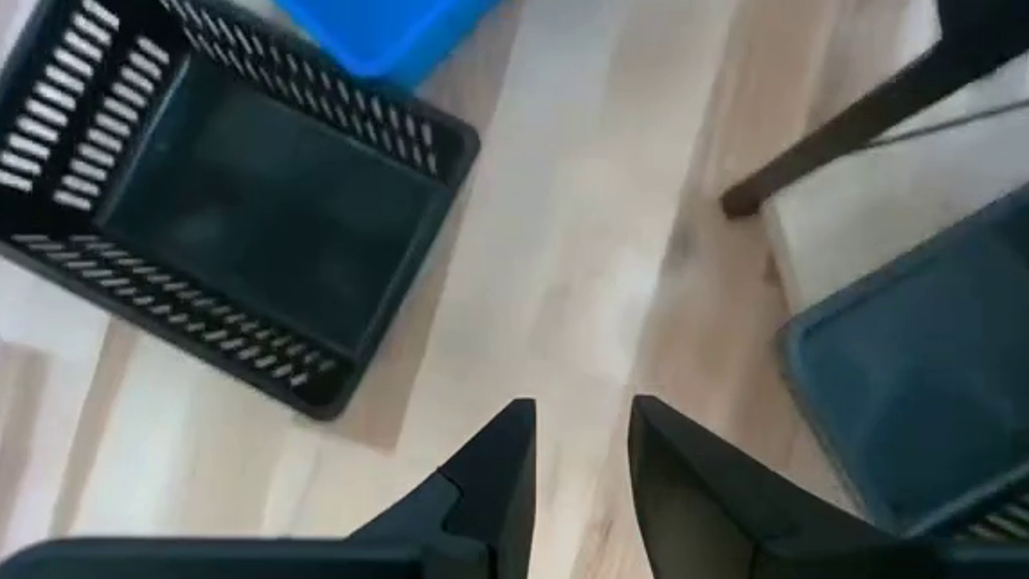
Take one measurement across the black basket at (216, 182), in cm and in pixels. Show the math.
Real size ~ 15.8 cm
Opposite edges: (3, 69), (410, 282)
Size in the image = sqrt((410 - 3)**2 + (282 - 69)**2) = 459 px
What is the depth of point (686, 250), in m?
0.256
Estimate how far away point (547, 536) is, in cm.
25.0
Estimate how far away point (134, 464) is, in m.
0.247
